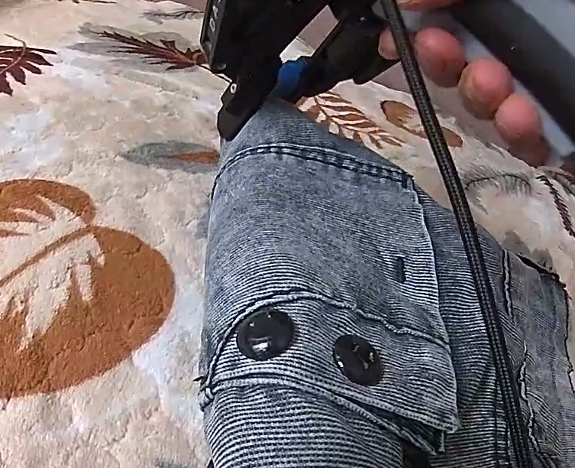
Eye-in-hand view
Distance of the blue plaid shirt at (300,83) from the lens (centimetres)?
blue plaid shirt not found
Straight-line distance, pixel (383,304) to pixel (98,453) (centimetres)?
9.5 centimetres
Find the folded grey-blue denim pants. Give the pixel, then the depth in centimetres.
(345,298), 12.4 centimetres
